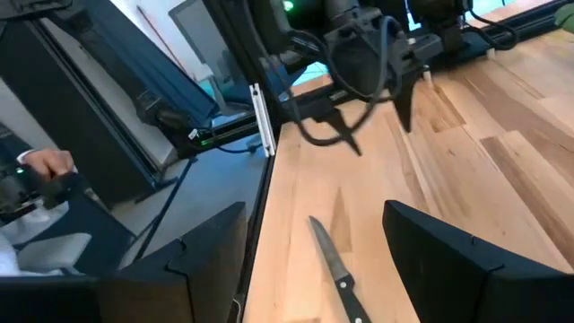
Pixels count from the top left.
**Question:** please estimate depth for the spot at (384,137)
Options: 160.9 cm | 25.2 cm | 46.7 cm | 86.7 cm
**Answer:** 46.7 cm

**Question:** In terms of depth, which comes first from the camera: the spot at (533,254) or the spot at (180,172)?
Options: the spot at (180,172) | the spot at (533,254)
**Answer:** the spot at (533,254)

**Question:** what is distance of the spot at (329,48) to the camera
Options: 11.9 cm | 7.8 cm | 27.8 cm | 18.2 cm
**Answer:** 27.8 cm

**Question:** What is the direct line distance between the spot at (329,48) and the spot at (533,254)?
Options: 26.4 cm | 37.6 cm
**Answer:** 26.4 cm

